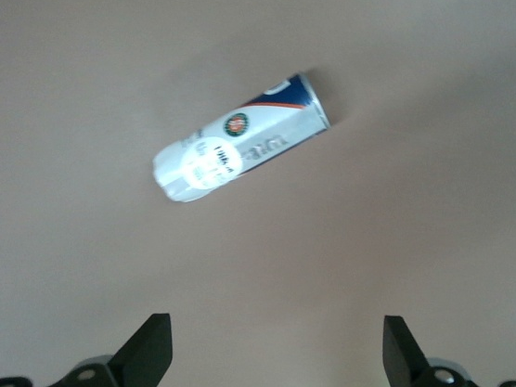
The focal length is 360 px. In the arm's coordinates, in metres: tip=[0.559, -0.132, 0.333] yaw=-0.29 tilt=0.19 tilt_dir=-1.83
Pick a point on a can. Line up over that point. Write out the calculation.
Can: at (239, 151)
Where the gripper would land: (290, 176)
Gap right in the image: about -0.055 m
Gap up in the image: about 0.045 m
Image right, in the arm's axes = (cos(yaw), sin(yaw)) = (cos(-0.29), sin(-0.29)) = (0.958, -0.286)
Image up, in the arm's axes = (-sin(yaw), cos(yaw)) = (0.286, 0.958)
Move = gap right * image right + gap up * image up = -0.055 * (0.958, -0.286) + 0.045 * (0.286, 0.958) = (-0.040, 0.059) m
Target = tip + move = (0.559, -0.132) + (-0.040, 0.059) = (0.519, -0.073) m
Distance to move = sqrt((-0.040)^2 + 0.059^2) = 0.071 m
Lined up before moving (within 0.02 m)? 0.071 >= 0.02, so no
